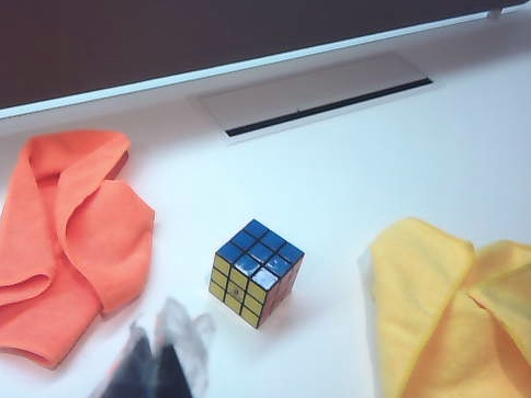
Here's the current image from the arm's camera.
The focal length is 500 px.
required lateral move for the orange-pink cloth near (65, 237): left
left or right from the gripper to the cube near (258, 270): right
sensor-to-cube near (258, 270) distance: 42cm
